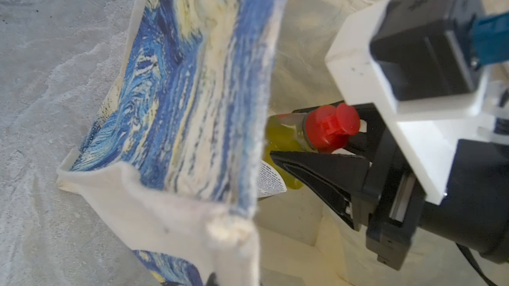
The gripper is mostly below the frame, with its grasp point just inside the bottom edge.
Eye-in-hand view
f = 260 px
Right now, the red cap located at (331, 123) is 118 mm from the gripper tips.
